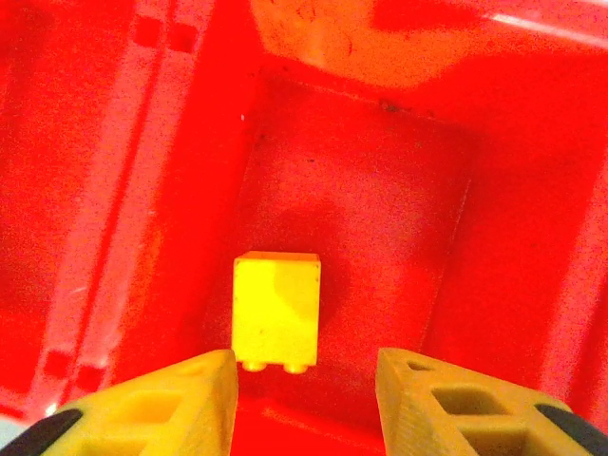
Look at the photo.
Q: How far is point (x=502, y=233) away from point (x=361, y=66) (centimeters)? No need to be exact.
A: Approximately 8 cm.
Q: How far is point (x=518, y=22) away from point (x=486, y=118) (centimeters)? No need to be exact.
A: Approximately 6 cm.
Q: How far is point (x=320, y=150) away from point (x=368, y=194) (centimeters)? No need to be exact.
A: Approximately 3 cm.
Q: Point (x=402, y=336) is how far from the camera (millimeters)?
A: Maybe 167 mm.
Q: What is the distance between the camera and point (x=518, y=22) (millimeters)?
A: Point (x=518, y=22) sits about 91 mm away.
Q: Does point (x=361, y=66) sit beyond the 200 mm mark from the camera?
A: Nope.
